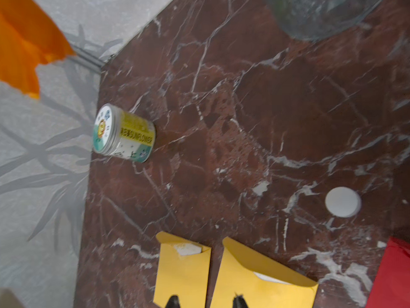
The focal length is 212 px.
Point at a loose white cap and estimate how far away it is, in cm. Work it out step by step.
Pixel: (343, 201)
Opposite edges: (343, 187), (343, 217)
Span in pixels = 217 - 187 = 30 px
True span ≈ 2.4 cm
Distance from the camera = focal length * true span / span in pixels = 212 * 2.4 / 30 = 17.0 cm
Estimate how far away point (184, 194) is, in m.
0.337
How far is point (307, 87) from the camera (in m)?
0.230
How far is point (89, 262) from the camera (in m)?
0.543
